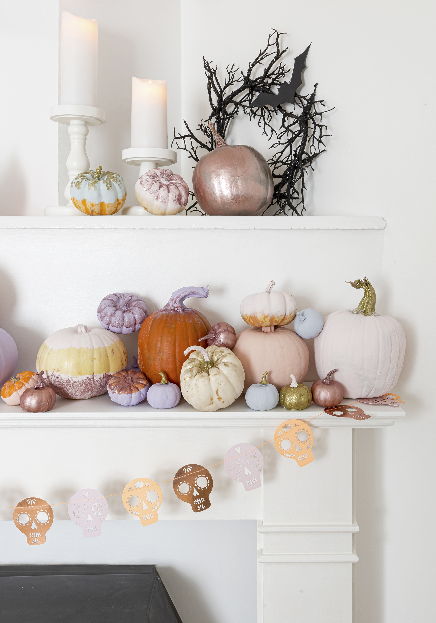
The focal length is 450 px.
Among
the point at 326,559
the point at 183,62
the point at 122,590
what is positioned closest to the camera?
the point at 326,559

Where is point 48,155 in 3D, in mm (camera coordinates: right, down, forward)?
(-474, -435, 1249)

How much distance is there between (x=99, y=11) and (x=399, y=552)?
1.66m

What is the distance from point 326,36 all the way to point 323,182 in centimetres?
32

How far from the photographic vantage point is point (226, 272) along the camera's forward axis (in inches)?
39.4

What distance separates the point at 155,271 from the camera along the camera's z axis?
1002mm

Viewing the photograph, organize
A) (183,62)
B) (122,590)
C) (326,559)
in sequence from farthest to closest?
(183,62) → (122,590) → (326,559)

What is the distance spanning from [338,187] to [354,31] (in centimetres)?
33

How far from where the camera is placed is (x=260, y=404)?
84 centimetres

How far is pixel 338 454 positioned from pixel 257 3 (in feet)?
3.63

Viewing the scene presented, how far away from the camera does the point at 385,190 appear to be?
0.96m

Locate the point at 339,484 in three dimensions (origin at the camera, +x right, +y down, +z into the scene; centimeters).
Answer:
(25, 35, 91)

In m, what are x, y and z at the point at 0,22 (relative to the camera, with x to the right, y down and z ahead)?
(-0.61, -0.81, 1.25)

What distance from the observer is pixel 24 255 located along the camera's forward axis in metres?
1.00

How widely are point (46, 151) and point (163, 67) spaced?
18.8 inches

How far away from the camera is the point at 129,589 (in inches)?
42.8

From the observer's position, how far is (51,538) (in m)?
1.17

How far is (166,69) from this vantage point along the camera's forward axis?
142 centimetres

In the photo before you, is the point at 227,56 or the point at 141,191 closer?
the point at 141,191

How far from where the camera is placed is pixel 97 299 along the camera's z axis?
3.32ft

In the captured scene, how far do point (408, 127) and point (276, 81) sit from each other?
1.22ft

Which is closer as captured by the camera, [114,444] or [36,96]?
[114,444]

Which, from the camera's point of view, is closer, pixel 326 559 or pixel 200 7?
pixel 326 559
